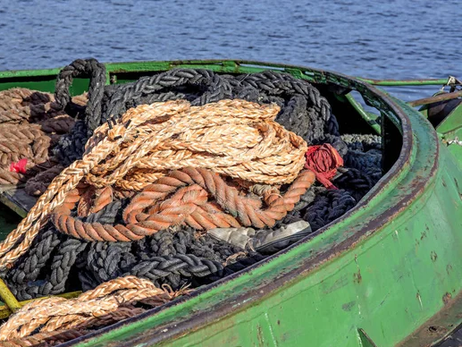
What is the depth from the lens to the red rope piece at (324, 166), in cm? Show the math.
Opposite edges: (326, 143), (327, 188)
Real span across the view ≈ 21.8 cm
Span in pixels = √((327 − 326)² + (188 − 143)²) = 45 px
Focal length ≈ 700 px
Depth = focal length × real span ÷ span in pixels = 700 × 21.8 ÷ 45 = 339.1 cm
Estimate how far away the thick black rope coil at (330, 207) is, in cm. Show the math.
Opposite edges: (308, 223), (349, 191)
Real span across the view ≈ 22.6 cm
Span in pixels = √((349 − 308)² + (223 − 191)²) = 52 px
Depth = focal length × real span ÷ span in pixels = 700 × 22.6 ÷ 52 = 304.2 cm
